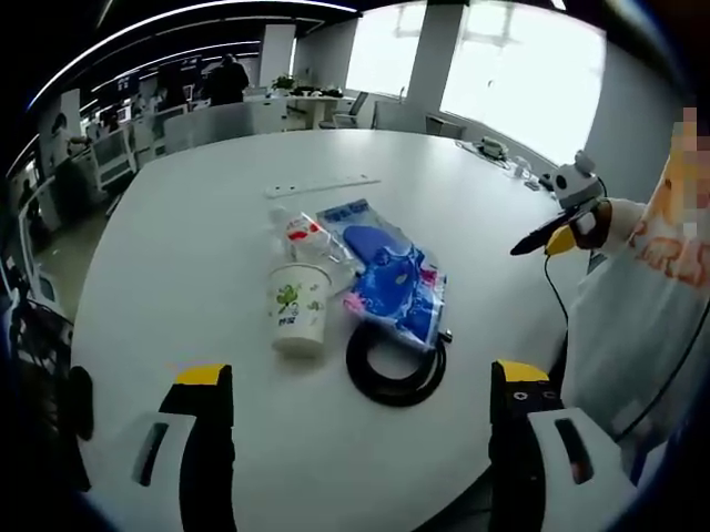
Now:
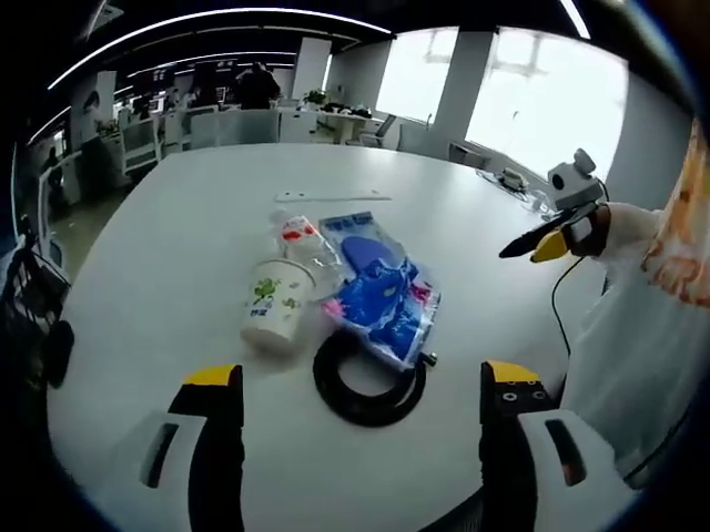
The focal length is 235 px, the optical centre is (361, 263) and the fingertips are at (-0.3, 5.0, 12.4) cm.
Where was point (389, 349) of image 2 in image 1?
[411, 334]
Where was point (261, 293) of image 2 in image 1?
[284, 300]
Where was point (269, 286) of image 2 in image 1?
[290, 293]
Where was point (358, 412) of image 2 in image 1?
[391, 395]
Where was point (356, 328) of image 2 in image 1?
[380, 320]
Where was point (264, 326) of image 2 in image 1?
[295, 333]
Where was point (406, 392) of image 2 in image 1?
[430, 370]
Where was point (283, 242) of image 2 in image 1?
[289, 242]
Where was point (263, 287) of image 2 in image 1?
[285, 295]
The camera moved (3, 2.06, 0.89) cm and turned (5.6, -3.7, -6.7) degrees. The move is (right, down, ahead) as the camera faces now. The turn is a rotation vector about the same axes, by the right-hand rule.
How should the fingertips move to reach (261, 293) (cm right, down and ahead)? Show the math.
Same point in image 1: (284, 300)
Lens distortion: too large to triangulate
Estimated depth: about 20.6 cm
Right of the camera: about -9.5 cm
Down from the camera: about 2.8 cm
From the fingertips = (right, down, depth) - fingertips = (-9.5, 2.8, 20.6) - (-0.3, 5.0, 12.4) = (-9.2, -2.2, 8.2) cm
Is that point where the fingertips would close? no
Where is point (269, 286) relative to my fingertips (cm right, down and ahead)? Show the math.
Same point in image 1: (290, 293)
Lens distortion: too large to triangulate
Estimated depth: about 21.1 cm
Right of the camera: about -8.9 cm
Down from the camera: about 2.2 cm
From the fingertips = (right, down, depth) - fingertips = (-8.9, 2.2, 21.1) - (-0.3, 5.0, 12.4) = (-8.6, -2.8, 8.7) cm
Is that point where the fingertips would close? no
